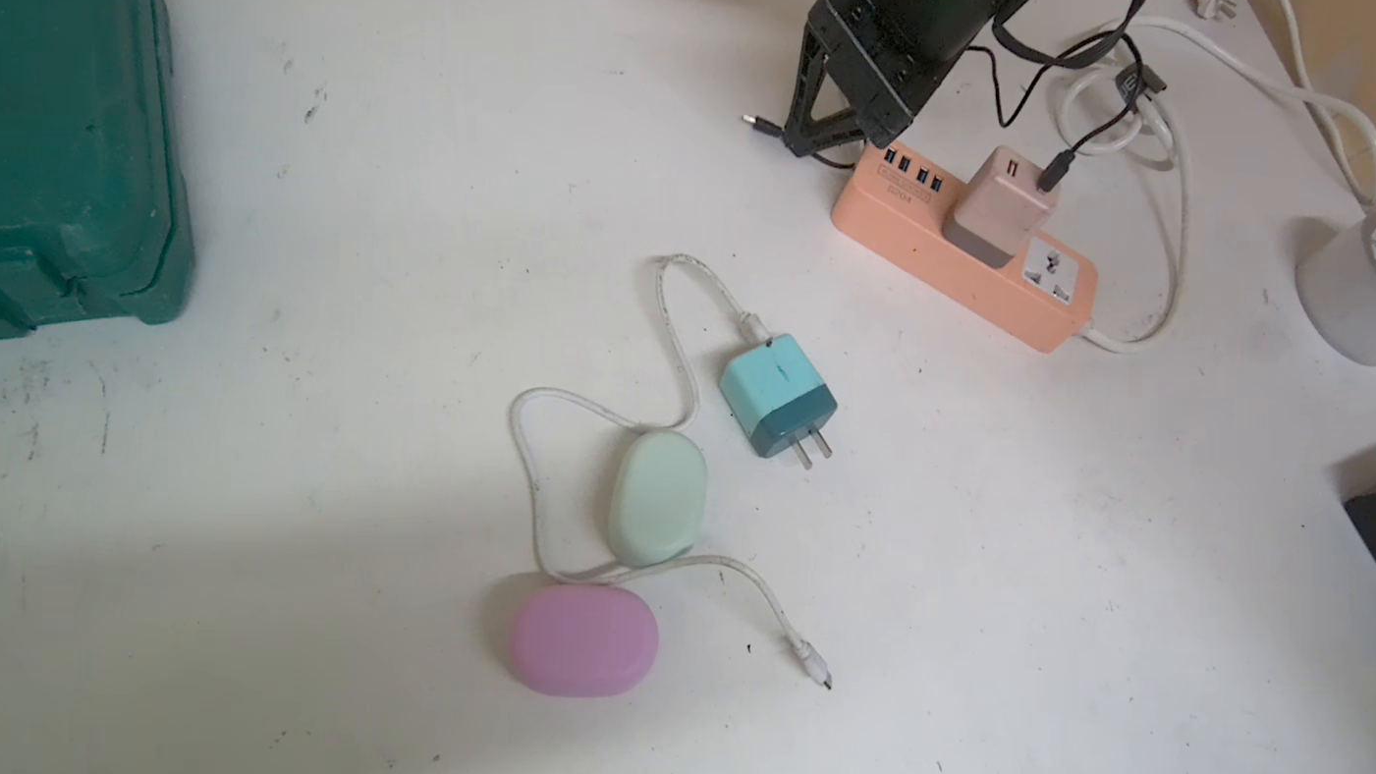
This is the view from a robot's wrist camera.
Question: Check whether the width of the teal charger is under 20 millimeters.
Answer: nope

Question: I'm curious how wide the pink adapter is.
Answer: 42 millimeters

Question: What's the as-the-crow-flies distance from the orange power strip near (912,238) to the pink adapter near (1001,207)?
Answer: 52 millimeters

